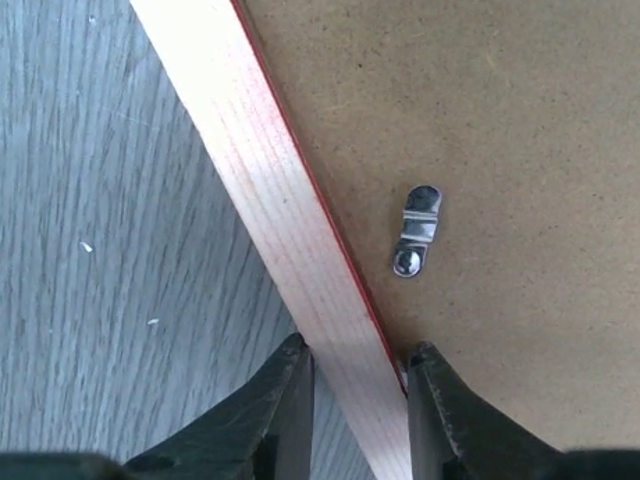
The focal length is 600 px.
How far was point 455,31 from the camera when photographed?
0.123 metres

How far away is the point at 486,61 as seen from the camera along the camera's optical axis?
0.126m

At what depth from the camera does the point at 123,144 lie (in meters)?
0.133

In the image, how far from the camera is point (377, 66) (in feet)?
0.411

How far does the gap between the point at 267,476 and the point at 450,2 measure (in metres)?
0.096

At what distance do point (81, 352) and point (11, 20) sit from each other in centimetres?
7.6

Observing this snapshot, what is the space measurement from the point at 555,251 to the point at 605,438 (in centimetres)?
6.6

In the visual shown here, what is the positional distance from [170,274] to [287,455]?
0.064 meters

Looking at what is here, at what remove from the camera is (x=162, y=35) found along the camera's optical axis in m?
0.119

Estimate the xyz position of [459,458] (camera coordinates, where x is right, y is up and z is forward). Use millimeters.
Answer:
(18, -28, 73)

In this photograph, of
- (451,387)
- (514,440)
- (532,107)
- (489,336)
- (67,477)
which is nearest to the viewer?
(67,477)

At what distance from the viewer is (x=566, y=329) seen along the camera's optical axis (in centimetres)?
15.3

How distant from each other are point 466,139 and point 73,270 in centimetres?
9.5

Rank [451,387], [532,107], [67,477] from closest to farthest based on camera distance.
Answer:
1. [67,477]
2. [451,387]
3. [532,107]

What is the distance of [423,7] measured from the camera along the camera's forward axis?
12.2 centimetres

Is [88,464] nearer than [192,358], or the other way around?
[88,464]

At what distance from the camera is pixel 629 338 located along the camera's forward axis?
15.4cm

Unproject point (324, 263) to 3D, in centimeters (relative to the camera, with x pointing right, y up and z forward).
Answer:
(0.1, -0.5, 13.6)

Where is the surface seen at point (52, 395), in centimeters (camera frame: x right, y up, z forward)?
(-6.8, -4.0, 15.7)

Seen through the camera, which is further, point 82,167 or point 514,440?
point 82,167

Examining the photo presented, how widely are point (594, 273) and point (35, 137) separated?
133 mm

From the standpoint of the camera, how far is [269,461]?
81 mm

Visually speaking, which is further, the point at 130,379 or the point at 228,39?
the point at 130,379
